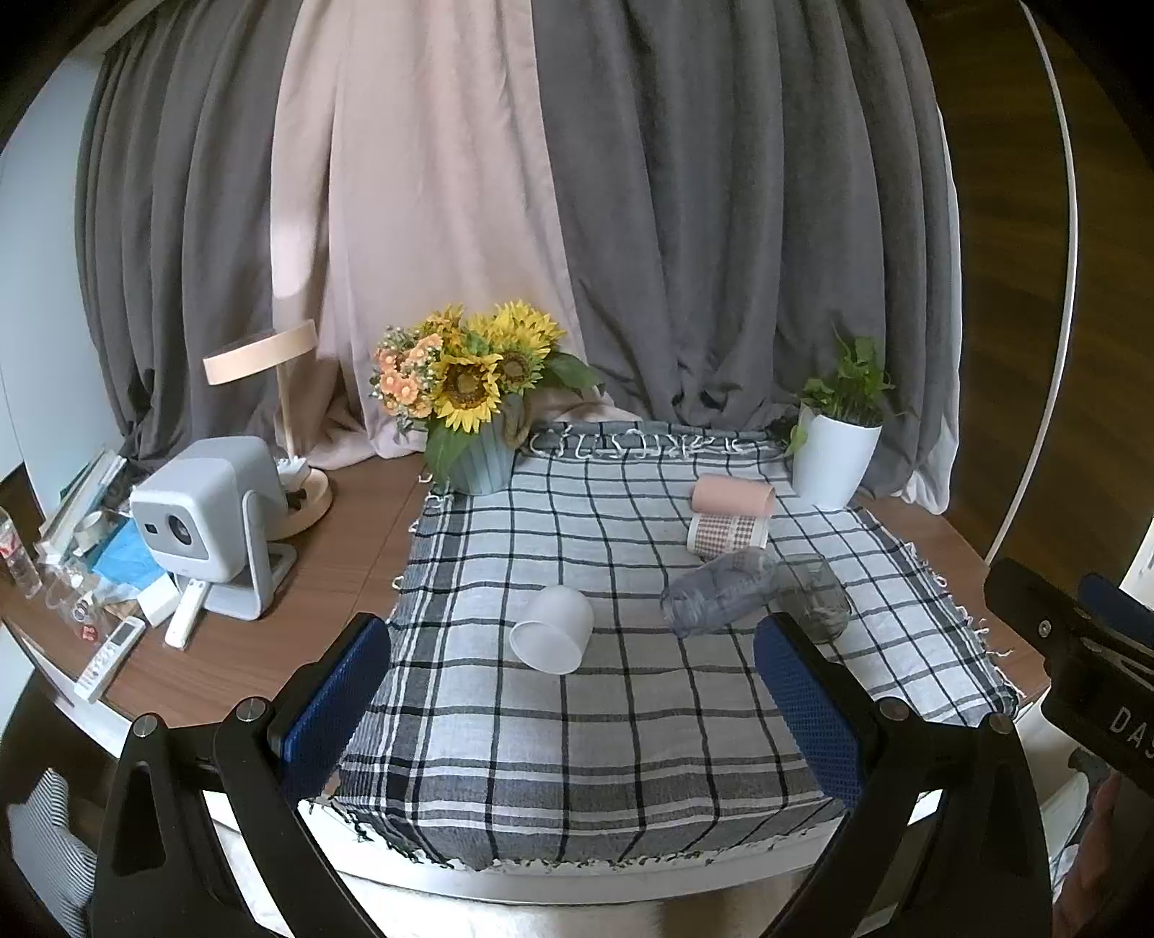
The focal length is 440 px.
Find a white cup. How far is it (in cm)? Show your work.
Position in the image: (550, 639)
Opposite edges: (523, 617), (588, 641)
Size in pixels = √((588 - 523)² + (641 - 617)²) = 69 px
True size ≈ 6.1 cm
Depth = focal length · true size / size in pixels = 440 · 6.1 / 69 = 38.9 cm
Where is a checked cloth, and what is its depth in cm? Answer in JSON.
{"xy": [474, 760], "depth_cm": 30.9}
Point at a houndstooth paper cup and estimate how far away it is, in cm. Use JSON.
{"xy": [715, 535], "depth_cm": 50.2}
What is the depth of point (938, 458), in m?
0.601
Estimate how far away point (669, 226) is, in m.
0.566
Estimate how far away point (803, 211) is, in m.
0.541
